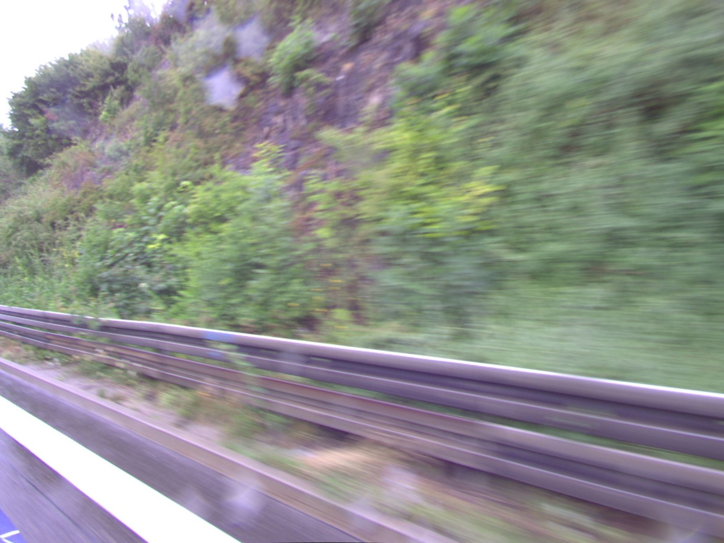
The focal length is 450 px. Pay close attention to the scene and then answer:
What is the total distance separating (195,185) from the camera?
37.1 ft

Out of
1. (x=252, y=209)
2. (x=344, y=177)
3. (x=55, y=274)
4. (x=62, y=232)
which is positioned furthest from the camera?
(x=62, y=232)

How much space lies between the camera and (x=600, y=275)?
4.86 meters

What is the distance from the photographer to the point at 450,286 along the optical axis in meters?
5.36

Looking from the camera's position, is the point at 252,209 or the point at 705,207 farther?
the point at 252,209

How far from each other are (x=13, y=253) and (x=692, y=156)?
19340 mm

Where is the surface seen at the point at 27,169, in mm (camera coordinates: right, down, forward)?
(-28147, -8410, 36135)

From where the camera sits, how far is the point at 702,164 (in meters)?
4.52

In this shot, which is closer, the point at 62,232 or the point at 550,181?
the point at 550,181

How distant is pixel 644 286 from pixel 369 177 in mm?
4741

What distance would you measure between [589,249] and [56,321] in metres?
8.02

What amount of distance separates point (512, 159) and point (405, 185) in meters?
1.47

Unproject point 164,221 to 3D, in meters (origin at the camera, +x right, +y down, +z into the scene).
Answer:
(-5.11, -1.26, 11.33)

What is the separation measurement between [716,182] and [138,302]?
33.2 ft

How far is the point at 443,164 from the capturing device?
6.26 metres

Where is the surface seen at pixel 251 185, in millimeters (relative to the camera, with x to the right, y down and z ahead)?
(-2271, -1716, 9158)

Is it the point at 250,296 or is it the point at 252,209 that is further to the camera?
the point at 252,209

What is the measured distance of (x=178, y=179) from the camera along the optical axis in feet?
39.9

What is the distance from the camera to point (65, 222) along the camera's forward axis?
15.6 metres

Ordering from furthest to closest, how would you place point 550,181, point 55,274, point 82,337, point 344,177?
1. point 55,274
2. point 344,177
3. point 82,337
4. point 550,181

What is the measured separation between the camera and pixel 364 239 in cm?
723

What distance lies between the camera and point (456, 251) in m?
5.89

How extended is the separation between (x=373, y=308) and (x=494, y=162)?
2.50 metres
